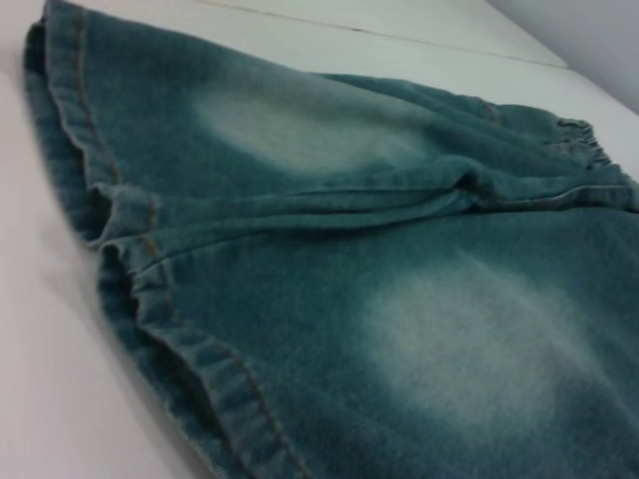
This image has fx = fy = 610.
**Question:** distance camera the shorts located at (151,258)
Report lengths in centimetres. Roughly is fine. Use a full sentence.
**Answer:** Seen from the camera, the shorts located at (151,258) lies at a depth of 24 centimetres.

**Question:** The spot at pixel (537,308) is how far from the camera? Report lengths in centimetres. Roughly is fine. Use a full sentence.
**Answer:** Looking through the camera, the spot at pixel (537,308) is about 35 centimetres away.

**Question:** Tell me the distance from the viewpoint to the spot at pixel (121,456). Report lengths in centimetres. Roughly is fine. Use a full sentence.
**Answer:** Along the camera's viewing axis, the spot at pixel (121,456) is 19 centimetres out.

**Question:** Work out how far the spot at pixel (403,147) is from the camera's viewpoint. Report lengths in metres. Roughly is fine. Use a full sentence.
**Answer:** The distance between the lens and the spot at pixel (403,147) is 0.43 metres.

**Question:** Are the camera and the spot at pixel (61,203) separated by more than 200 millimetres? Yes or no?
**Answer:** Yes

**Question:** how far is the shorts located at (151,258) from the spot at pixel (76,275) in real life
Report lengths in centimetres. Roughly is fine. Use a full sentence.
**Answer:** distance from the spot at pixel (76,275) to the shorts located at (151,258) is roughly 3 centimetres

